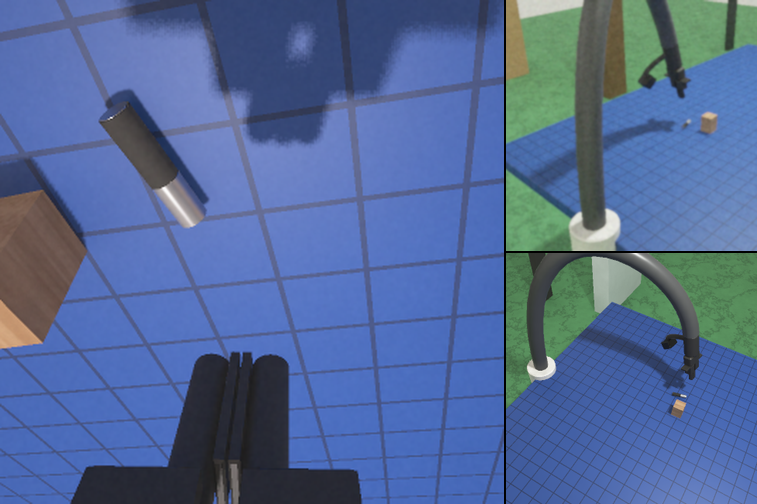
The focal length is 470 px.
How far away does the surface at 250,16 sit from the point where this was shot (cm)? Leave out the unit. 12.2
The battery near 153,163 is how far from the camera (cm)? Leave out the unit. 14.5
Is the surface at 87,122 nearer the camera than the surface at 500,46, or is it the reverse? surface at 500,46
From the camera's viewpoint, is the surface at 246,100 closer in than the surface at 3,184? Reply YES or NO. YES
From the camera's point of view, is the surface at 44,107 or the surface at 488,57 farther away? surface at 44,107
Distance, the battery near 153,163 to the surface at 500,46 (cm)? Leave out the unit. 10.4
